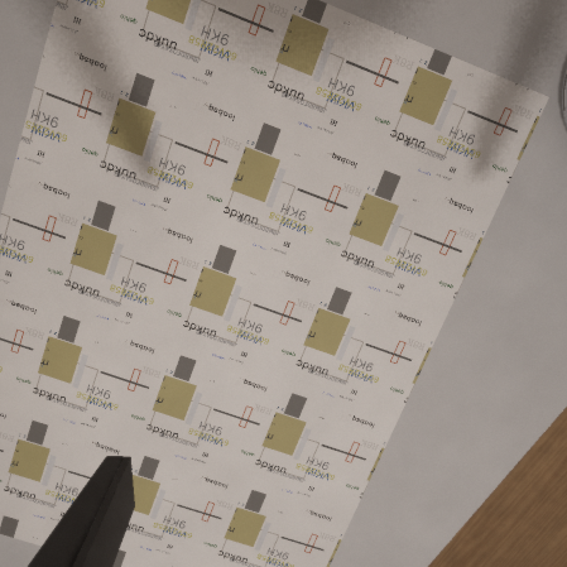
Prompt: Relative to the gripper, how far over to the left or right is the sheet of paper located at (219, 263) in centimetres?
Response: left 4.8 cm

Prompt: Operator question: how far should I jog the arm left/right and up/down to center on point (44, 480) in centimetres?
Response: left 14.0 cm, down 9.5 cm

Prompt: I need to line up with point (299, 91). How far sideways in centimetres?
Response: left 1.1 cm

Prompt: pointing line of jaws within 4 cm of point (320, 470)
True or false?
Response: false

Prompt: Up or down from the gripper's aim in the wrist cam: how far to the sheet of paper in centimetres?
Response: up 1.8 cm

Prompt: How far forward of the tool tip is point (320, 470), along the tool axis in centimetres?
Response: approximately 12.7 cm

